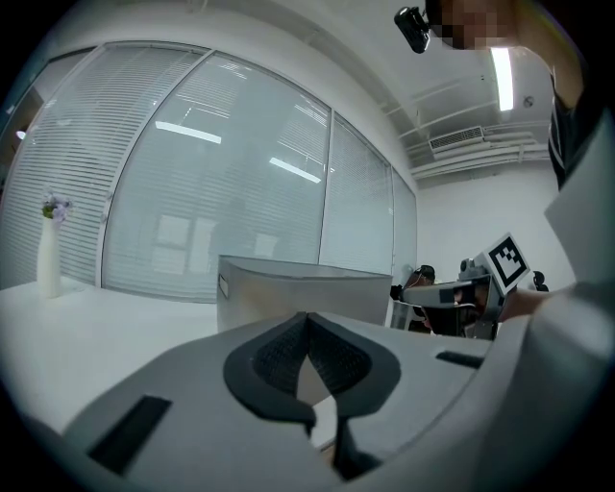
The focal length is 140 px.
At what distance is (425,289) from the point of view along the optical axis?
0.160 meters

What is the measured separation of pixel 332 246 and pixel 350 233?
215 millimetres

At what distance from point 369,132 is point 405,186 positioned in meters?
1.088

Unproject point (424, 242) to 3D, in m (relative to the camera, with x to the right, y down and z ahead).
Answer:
(2.082, 0.010, 2.151)

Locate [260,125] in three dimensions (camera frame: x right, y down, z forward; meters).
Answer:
(-0.265, -0.679, 0.686)

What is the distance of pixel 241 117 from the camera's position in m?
0.618

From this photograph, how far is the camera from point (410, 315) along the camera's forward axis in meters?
1.898

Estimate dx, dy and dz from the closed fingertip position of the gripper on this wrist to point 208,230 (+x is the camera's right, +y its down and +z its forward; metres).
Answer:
(-0.440, -0.106, 0.454)

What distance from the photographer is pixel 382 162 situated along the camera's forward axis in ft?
4.995

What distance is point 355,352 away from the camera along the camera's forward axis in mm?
66

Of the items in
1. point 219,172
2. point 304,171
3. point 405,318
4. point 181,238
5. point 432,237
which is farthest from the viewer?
point 432,237

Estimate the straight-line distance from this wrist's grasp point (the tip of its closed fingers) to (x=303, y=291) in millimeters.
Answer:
24

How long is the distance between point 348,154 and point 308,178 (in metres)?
0.557

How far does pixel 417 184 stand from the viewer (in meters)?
2.377

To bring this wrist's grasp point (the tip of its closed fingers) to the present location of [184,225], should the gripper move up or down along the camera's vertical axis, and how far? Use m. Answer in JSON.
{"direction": "up", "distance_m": 0.124}

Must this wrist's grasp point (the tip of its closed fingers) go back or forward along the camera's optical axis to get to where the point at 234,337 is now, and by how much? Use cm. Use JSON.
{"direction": "back", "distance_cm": 3.9}

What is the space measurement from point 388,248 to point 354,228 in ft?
2.210

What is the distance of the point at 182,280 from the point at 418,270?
2.917 meters

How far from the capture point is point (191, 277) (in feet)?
1.707

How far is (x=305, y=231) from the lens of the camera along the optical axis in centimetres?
85.4

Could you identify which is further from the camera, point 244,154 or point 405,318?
point 405,318

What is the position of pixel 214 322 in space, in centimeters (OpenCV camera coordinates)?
(-33.0, 29.0, 43.1)

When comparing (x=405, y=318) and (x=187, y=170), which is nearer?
(x=187, y=170)

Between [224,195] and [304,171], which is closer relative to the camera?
[224,195]

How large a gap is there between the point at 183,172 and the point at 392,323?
2.470 meters

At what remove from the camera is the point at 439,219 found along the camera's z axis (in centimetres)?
202.1

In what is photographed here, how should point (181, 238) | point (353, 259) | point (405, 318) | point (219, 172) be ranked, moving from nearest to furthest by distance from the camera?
point (181, 238) < point (219, 172) < point (353, 259) < point (405, 318)
